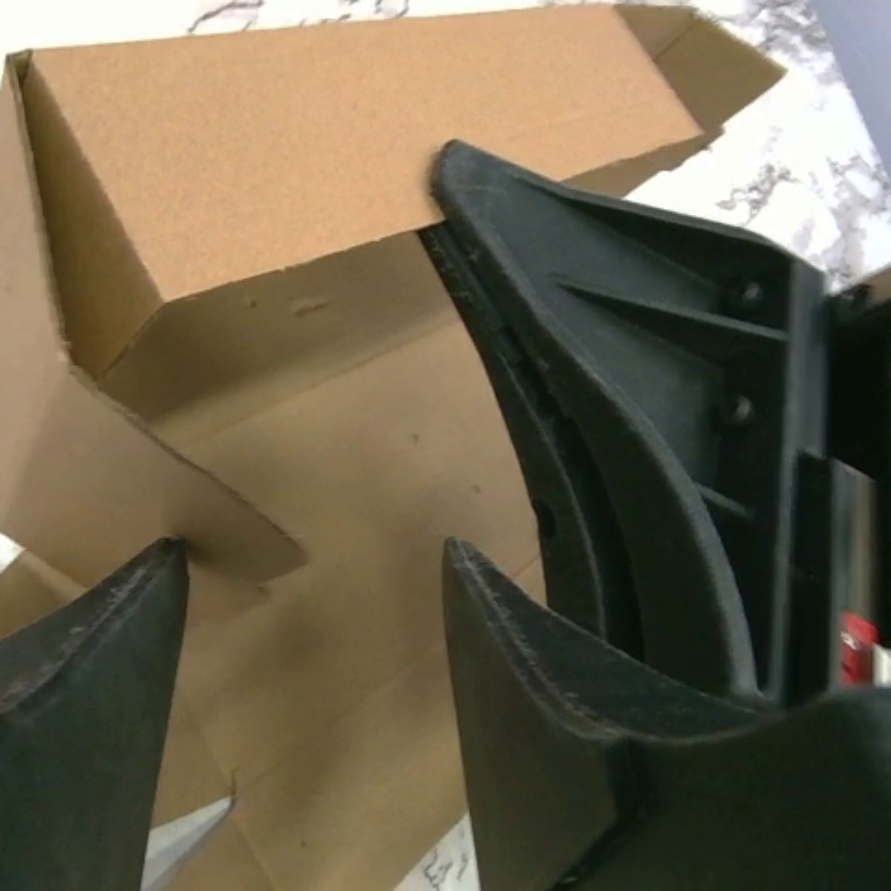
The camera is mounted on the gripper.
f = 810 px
In a straight line, how far is the cardboard located at (264, 166) from the fingertips?
1) 3.5 cm
2) 7.2 cm
3) 5.0 cm
4) 10.3 cm
2

